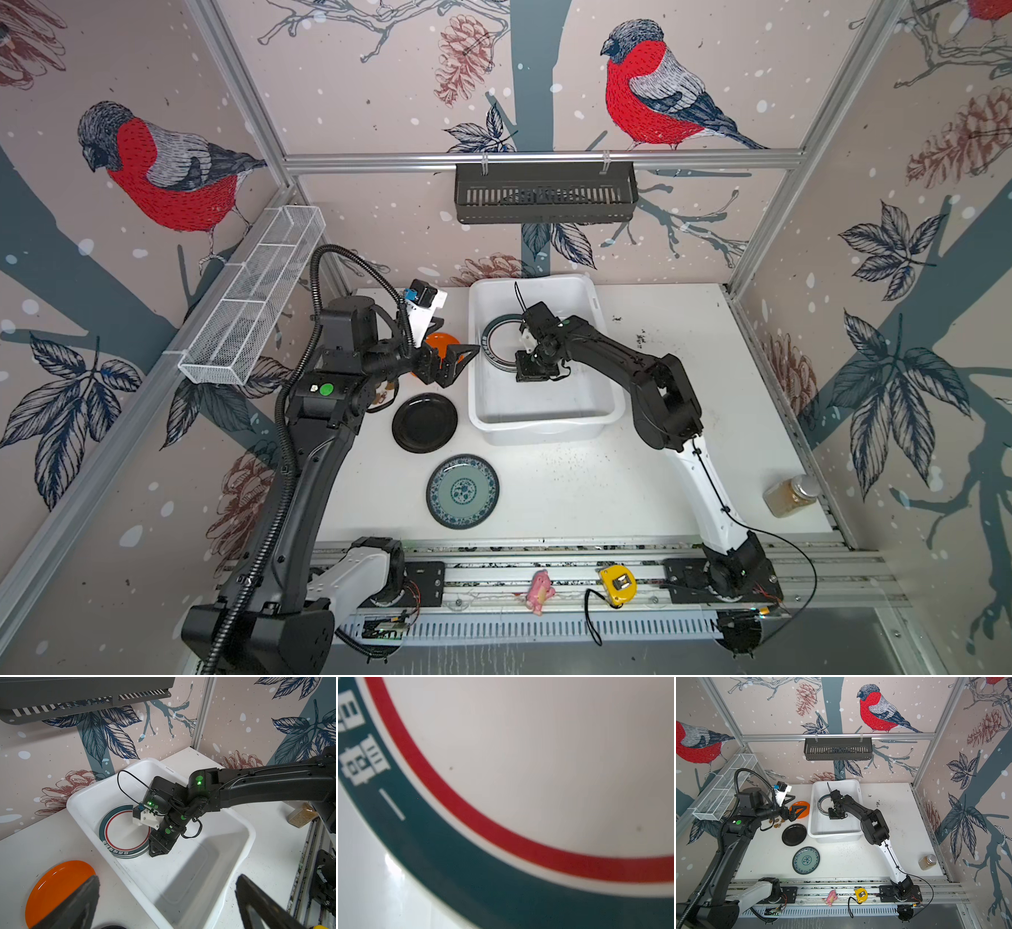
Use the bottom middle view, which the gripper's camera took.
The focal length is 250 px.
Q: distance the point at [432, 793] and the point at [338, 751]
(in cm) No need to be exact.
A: 3 centimeters
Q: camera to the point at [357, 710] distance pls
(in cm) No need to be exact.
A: 8 centimeters
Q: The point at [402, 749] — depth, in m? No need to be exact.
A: 0.08 meters
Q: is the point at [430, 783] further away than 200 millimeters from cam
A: No
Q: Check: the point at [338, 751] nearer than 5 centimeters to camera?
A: No
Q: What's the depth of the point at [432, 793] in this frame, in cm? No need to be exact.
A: 8 centimeters
